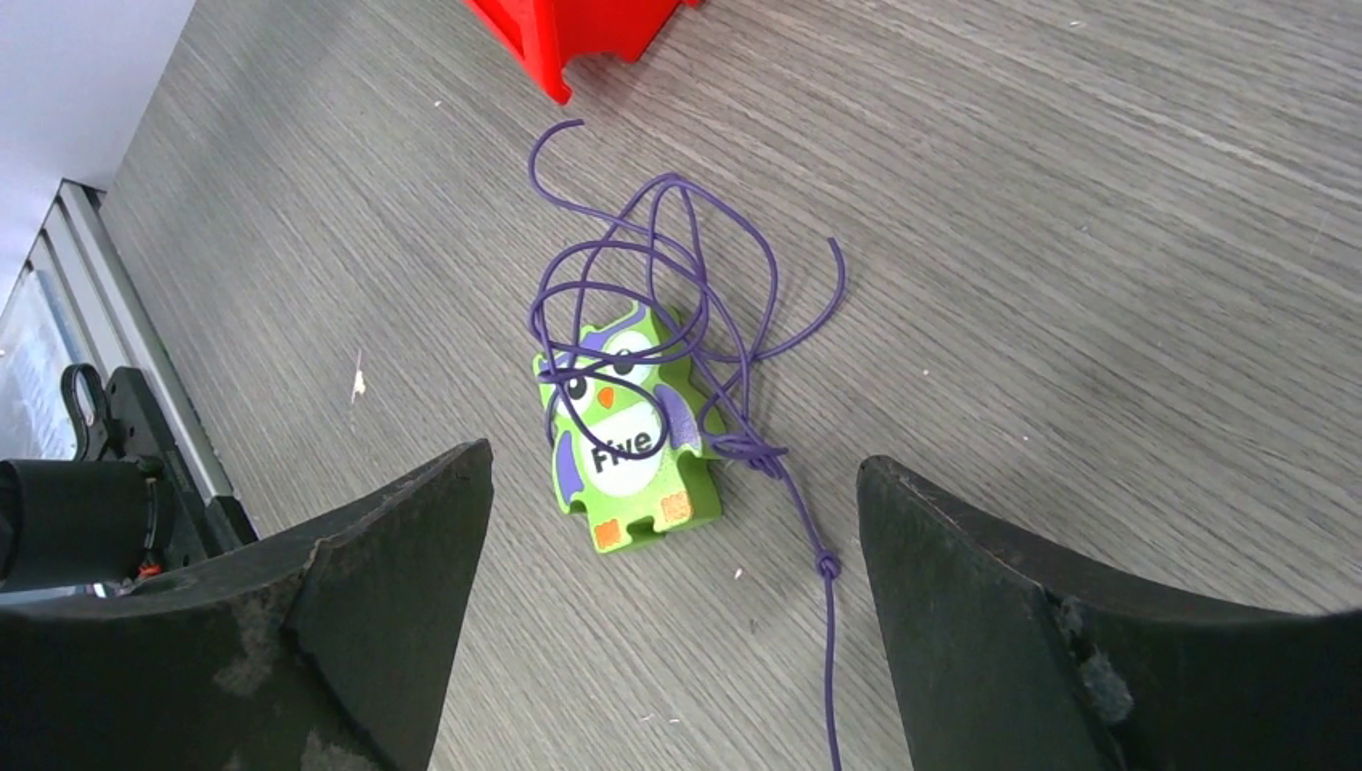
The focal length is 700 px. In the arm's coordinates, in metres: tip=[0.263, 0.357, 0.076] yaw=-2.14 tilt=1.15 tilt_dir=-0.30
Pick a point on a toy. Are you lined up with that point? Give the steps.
Toy: pixel (649, 497)
Spot straight below the gripper: (778, 482)
Error right in the picture ≈ -0.033 m
Error up in the picture ≈ -0.004 m
Picture right, in the arm's axes = (cos(yaw), sin(yaw)) = (cos(-2.14), sin(-2.14)) = (-0.539, -0.842)
Picture up, in the arm's axes = (-sin(yaw), cos(yaw)) = (0.842, -0.539)
Move = error right × picture right + error up × picture up = -0.033 × (-0.539, -0.842) + (-0.004) × (0.842, -0.539) = (0.014, 0.030) m
Goal = tip + move = (0.263, 0.357) + (0.014, 0.030) = (0.277, 0.387) m
Distance to move = √(0.014² + 0.030²) = 0.033 m
Lined up (within 0.02 m)? 0.033 ≥ 0.02, so no
